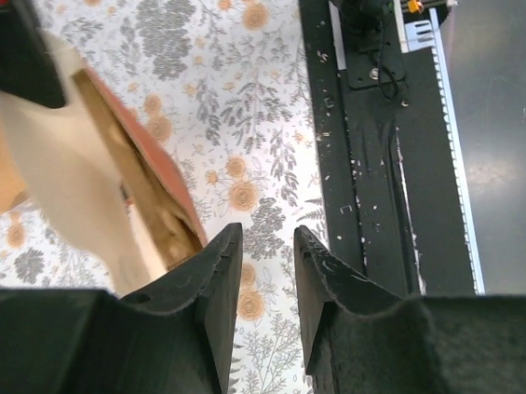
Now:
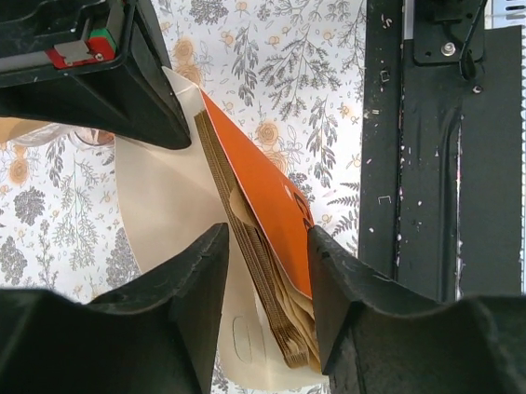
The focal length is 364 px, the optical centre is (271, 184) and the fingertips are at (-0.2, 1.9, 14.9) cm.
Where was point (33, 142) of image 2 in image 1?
[30, 207]
